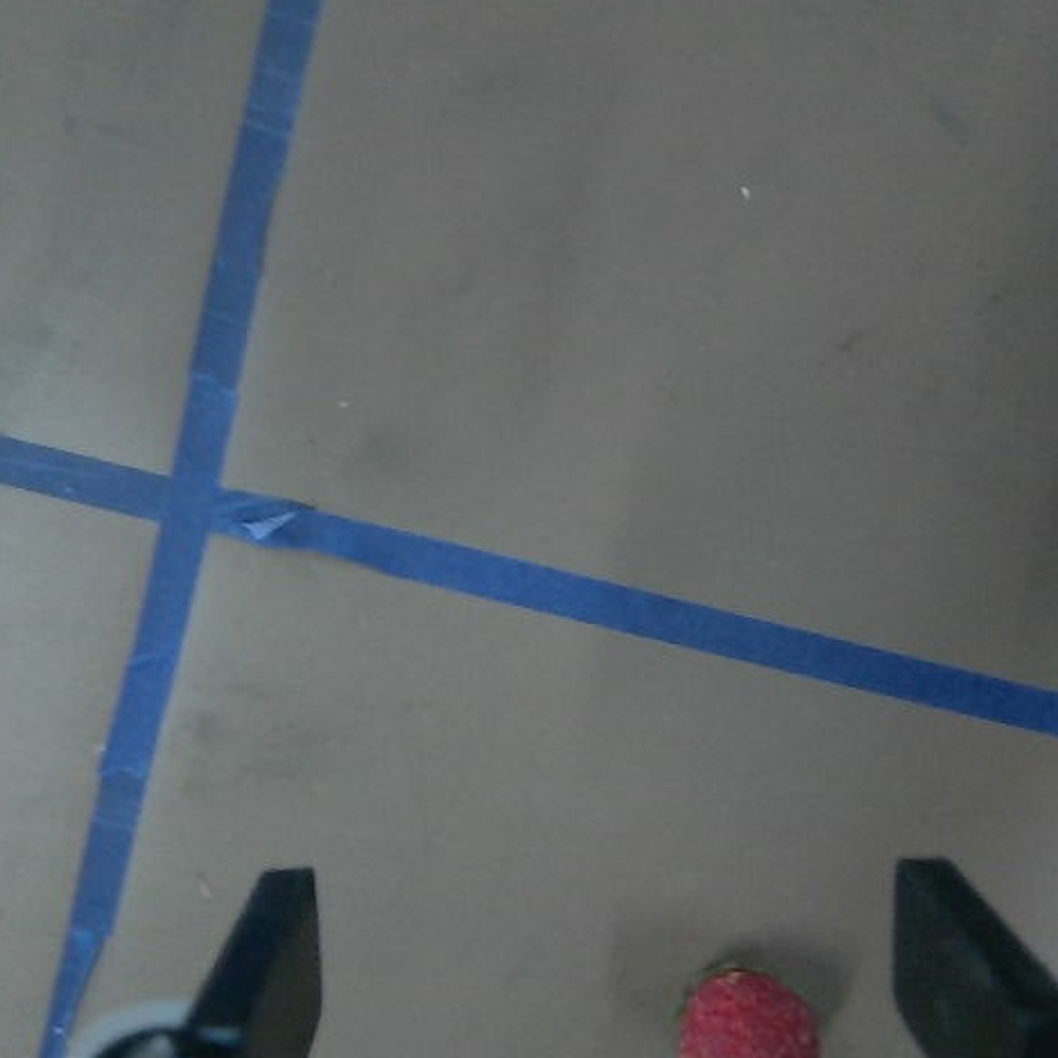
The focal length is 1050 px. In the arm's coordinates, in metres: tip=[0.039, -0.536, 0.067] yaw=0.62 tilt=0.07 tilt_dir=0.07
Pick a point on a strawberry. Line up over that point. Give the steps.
Strawberry: pixel (740, 1013)
Going straight down, the gripper lands at: (560, 737)
Offset right in the picture: about 0.037 m
Offset up in the picture: about -0.057 m
Picture right, in the arm's axes = (cos(yaw), sin(yaw)) = (cos(0.62), sin(0.62)) = (0.814, 0.581)
Picture up, in the arm's axes = (-sin(yaw), cos(yaw)) = (-0.581, 0.814)
Move = offset right * picture right + offset up * picture up = 0.037 * (0.814, 0.581) + (-0.057) * (-0.581, 0.814) = (0.063, -0.025) m
New position = tip + move = (0.039, -0.536) + (0.063, -0.025) = (0.102, -0.561) m
Length of the move = sqrt(0.063^2 + (-0.025)^2) = 0.068 m
Lined up before moving (within 0.02 m)? 0.068 >= 0.02, so no
